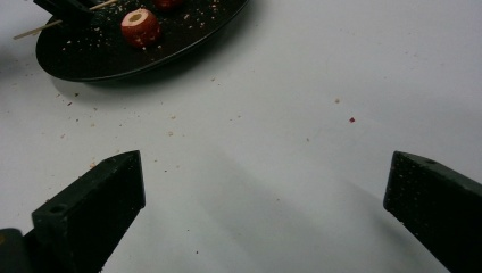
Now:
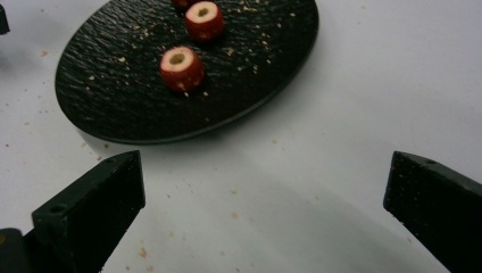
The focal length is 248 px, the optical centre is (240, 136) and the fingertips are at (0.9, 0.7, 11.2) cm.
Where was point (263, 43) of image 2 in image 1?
[213, 7]
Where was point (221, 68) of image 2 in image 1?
[176, 29]
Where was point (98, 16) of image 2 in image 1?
out of view
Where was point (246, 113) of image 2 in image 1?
[187, 48]
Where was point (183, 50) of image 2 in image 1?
[141, 10]
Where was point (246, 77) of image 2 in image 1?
[193, 32]
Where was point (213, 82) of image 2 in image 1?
[167, 39]
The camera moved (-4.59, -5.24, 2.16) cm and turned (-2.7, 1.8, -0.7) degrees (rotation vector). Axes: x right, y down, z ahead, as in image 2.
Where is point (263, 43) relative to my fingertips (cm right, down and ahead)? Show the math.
Same point in image 1: (213, 7)
Lens distortion: small
Without the rotation = (213, 7) rotated by (2.7, -1.8, 0.7) degrees = (206, -9)
Disparity in x = 206 - 263 = -57 px
Pixels from centre = 206 - 240 = -34 px
Depth = (focal length * move right - pixels from centre * move ahead) / disparity = (248 * (-4.59) - (-34) * 2.16) / (-57) = (-1138.32 - (-73.44)) / (-57) = -1064.88 / (-57) = 18.7 cm
Right of the camera = (x - centre x) * depth / focal length = (263 - 240) * 18.7 / 248 = 1.7 cm
Down from the camera = (y - centre y) * depth / focal length = (43 - 136) * 18.7 / 248 = -7.0 cm
From the fingertips = (right, down, depth) - fingertips = (1.7, -7.0, 18.7) - (0.9, 0.7, 11.2) = (0.8, -7.7, 7.5) cm
Between the fingers? no
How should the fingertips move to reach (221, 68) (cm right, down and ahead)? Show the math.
Same point in image 1: (176, 29)
Lens distortion: small
Without the rotation = (176, 29) rotated by (2.7, -1.8, 0.7) degrees = (168, 13)
Disparity in y = 13 - 68 = -55 px
Pixels from centre = 13 - 136 = -123 px
Depth = (focal length * move down - pixels from centre * move ahead) / disparity = (248 * (-5.24) - (-123) * 2.16) / (-55) = (-1299.52 - (-265.68)) / (-55) = -1033.84 / (-55) = 18.8 cm
Right of the camera = (x - centre x) * depth / focal length = (221 - 240) * 18.8 / 248 = -1.4 cm
Down from the camera = (y - centre y) * depth / focal length = (68 - 136) * 18.8 / 248 = -5.2 cm
From the fingertips = (right, down, depth) - fingertips = (-1.4, -5.2, 18.8) - (0.9, 0.7, 11.2) = (-2.3, -5.9, 7.6) cm
Between the fingers? no
